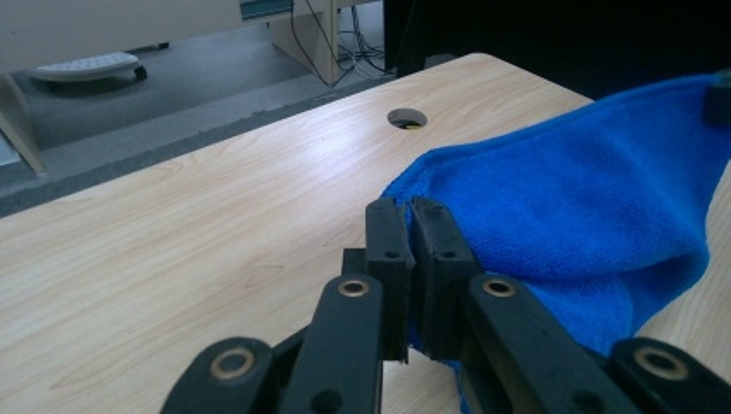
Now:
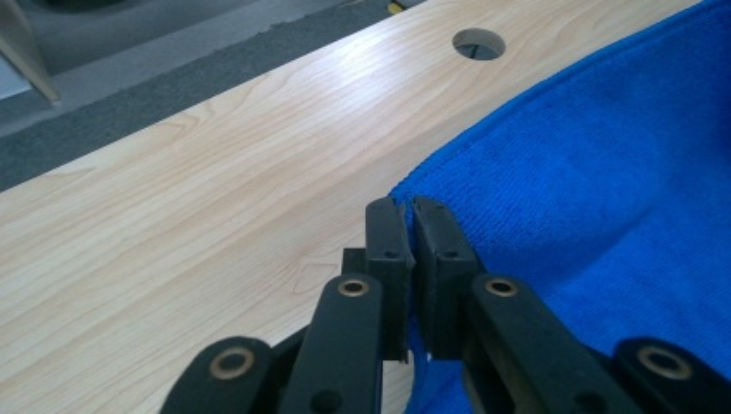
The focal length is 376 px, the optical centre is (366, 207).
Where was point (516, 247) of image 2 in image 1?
hidden
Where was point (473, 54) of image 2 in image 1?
[403, 126]
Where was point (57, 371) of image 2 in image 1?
[46, 342]
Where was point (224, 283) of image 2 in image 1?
[192, 279]
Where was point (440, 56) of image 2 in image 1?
[377, 125]
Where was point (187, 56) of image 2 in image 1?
[173, 136]
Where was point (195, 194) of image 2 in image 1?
[175, 216]
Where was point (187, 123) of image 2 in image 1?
[173, 167]
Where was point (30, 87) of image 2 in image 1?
[19, 159]
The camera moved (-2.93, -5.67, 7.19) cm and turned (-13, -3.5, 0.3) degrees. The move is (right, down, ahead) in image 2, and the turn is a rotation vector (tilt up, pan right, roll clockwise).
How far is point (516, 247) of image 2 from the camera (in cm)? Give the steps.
In image 1: hidden, so can't triangulate
Estimated depth ≈ 16.9 cm
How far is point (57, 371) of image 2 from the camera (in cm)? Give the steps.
In image 1: (46, 342)
Lens distortion: small
Corrected for the turn = (46, 342) rotated by (13, 3.5, -0.3) degrees = (99, 249)
Shift in y = 249 - 371 = -122 px
Pixels from centre = 249 - 207 = 42 px
Depth = (focal length · move down - pixels from centre · move ahead) / shift = (376 · (-5.67) - 42 · 7.19) / (-122) = (-2131.92 - 301.98) / (-122) = -2433.9 / (-122) = 19.9 cm
